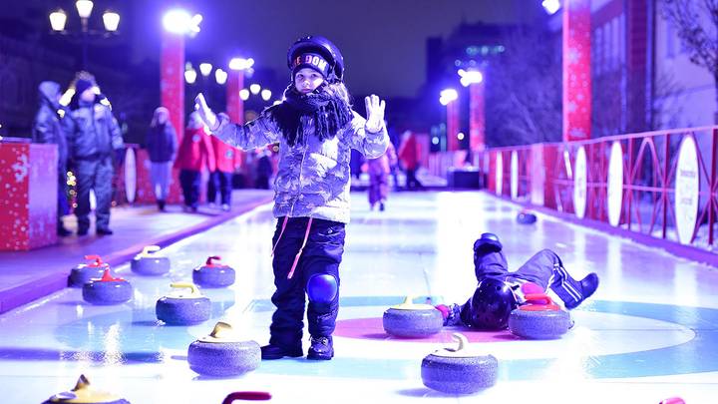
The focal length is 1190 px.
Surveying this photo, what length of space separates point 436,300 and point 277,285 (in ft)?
9.92

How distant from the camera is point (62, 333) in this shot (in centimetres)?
759

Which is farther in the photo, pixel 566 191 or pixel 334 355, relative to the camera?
pixel 566 191

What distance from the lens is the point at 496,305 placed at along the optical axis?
7.38 meters

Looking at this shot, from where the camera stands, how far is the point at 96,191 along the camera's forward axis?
1495 cm

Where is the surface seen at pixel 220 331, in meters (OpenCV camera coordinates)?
(-0.68, 0.64, 5.90)

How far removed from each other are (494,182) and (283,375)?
3194 centimetres

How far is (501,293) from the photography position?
24.2 feet

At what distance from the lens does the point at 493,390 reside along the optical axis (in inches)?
222

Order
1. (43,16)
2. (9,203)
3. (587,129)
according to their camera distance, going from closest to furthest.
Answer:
(9,203), (587,129), (43,16)

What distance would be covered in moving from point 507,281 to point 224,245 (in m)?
8.09

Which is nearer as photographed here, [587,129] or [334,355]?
[334,355]

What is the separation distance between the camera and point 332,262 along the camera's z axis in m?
6.50

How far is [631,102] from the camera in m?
32.7

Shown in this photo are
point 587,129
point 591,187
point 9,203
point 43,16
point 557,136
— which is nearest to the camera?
point 9,203

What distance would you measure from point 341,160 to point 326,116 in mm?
276

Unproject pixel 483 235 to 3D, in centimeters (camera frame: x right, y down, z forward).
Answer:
(84, 23, 806)

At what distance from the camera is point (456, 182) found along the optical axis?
41531mm

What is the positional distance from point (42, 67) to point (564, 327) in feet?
210

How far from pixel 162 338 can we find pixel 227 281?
2.64 meters

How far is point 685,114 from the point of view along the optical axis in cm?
3428

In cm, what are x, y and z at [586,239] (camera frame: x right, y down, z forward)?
(315, 52, 1648)

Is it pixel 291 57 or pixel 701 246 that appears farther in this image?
pixel 701 246
